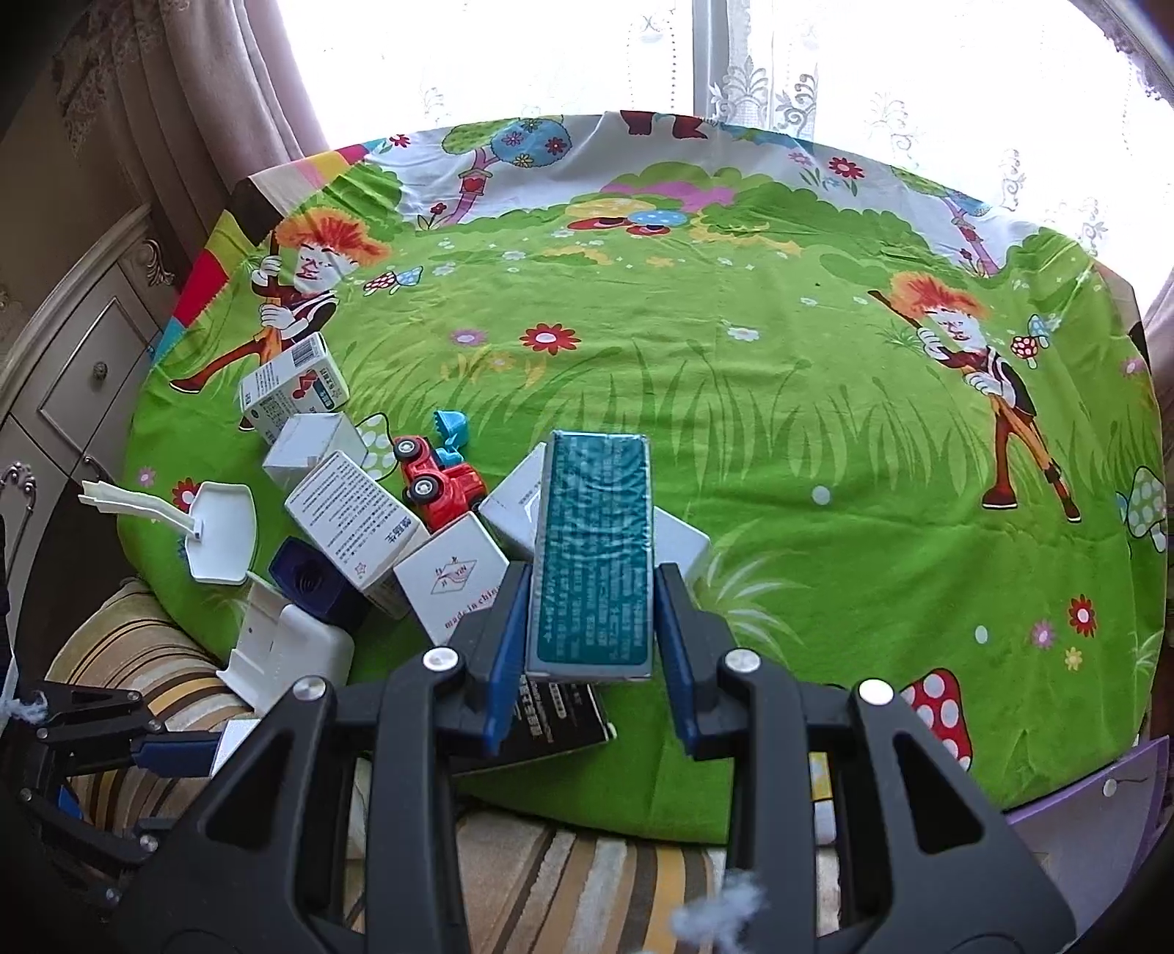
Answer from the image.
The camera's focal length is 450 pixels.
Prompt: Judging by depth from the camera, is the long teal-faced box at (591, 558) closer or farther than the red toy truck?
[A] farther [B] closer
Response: [B]

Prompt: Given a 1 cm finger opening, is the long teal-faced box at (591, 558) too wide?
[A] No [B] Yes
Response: [B]

